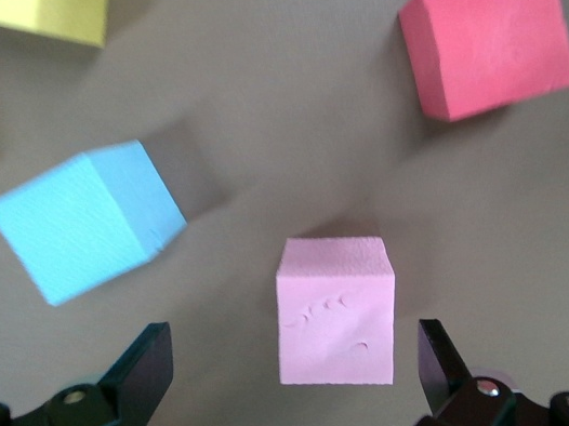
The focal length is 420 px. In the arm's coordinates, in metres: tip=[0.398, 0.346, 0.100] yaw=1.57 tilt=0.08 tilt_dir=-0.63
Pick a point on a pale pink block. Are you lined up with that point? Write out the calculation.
Pale pink block: pixel (336, 311)
Spot straight below the gripper: (304, 280)
Offset right in the picture ≈ 0.016 m
Offset up in the picture ≈ -0.016 m
Picture right, in the arm's axes = (cos(yaw), sin(yaw)) = (cos(1.57), sin(1.57)) = (0.001, 1.000)
Picture up, in the arm's axes = (-sin(yaw), cos(yaw)) = (-1.000, 0.001)
Move = offset right × picture right + offset up × picture up = 0.016 × (0.001, 1.000) + (-0.016) × (-1.000, 0.001) = (0.016, 0.016) m
Target = tip + move = (0.398, 0.346) + (0.016, 0.016) = (0.414, 0.362) m
Length of the move = √(0.016² + 0.016²) = 0.023 m
Lined up (within 0.02 m)? 0.023 ≥ 0.02, so no
